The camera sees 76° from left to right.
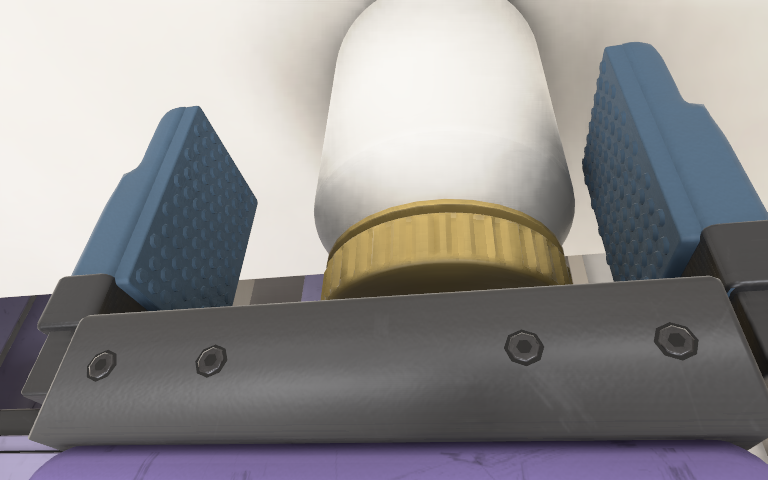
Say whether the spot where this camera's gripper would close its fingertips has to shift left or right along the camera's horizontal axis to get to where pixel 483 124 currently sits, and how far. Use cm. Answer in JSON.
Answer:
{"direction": "right", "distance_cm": 1.8}

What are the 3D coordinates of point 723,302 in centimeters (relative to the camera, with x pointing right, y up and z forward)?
(4.2, -0.8, 6.0)

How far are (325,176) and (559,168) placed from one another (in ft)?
0.18

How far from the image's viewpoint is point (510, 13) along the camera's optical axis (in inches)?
5.64

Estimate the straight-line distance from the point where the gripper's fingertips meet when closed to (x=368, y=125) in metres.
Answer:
0.02

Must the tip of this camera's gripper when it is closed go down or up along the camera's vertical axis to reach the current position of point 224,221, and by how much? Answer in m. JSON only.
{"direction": "down", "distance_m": 0.022}

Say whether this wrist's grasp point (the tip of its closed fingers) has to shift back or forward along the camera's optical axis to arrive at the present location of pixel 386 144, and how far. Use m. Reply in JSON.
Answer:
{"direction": "back", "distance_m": 0.020}

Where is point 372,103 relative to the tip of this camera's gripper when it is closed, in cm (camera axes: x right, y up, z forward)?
(-0.7, 0.6, -0.9)

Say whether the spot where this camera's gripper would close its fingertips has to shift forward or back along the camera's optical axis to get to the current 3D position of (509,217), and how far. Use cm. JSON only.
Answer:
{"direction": "back", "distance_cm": 2.6}

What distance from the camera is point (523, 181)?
108 mm

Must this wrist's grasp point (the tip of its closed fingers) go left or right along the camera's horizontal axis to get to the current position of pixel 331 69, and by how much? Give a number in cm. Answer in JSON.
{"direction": "left", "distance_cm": 2.3}

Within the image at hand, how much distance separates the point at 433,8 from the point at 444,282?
8.1 centimetres

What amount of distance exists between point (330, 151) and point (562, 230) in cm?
6.2

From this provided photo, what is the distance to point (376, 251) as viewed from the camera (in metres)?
0.10

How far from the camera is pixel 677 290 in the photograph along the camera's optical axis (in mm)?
62

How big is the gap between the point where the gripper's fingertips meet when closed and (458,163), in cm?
2.8

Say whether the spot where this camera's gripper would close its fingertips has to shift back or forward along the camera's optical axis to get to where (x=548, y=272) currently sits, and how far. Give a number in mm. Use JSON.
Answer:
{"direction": "back", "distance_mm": 31}

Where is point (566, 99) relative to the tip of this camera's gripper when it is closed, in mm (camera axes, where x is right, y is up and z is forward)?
(64, 25, 53)

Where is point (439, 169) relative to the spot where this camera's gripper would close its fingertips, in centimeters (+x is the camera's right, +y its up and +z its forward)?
(0.8, -1.2, -2.3)

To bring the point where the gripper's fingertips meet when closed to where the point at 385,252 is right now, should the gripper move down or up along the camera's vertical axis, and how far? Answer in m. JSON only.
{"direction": "down", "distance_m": 0.030}
